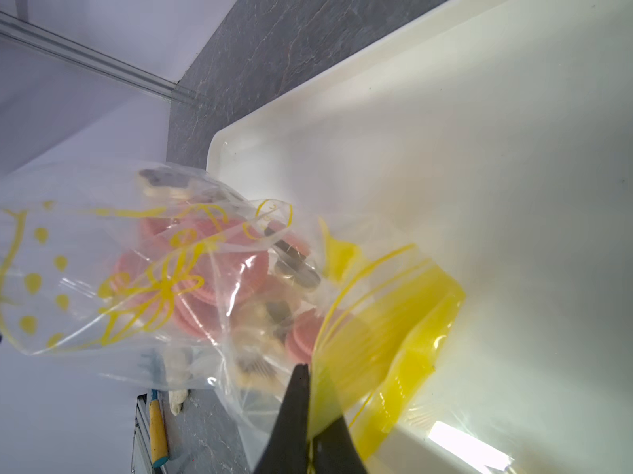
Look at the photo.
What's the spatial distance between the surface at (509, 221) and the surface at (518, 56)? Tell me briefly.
About 6.7 cm, straight-line.
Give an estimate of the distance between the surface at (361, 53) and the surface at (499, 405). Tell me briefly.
approx 18.7 cm
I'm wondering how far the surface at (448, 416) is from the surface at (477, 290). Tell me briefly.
Approximately 6.0 cm.
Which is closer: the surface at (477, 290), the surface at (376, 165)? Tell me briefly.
It's the surface at (477, 290).
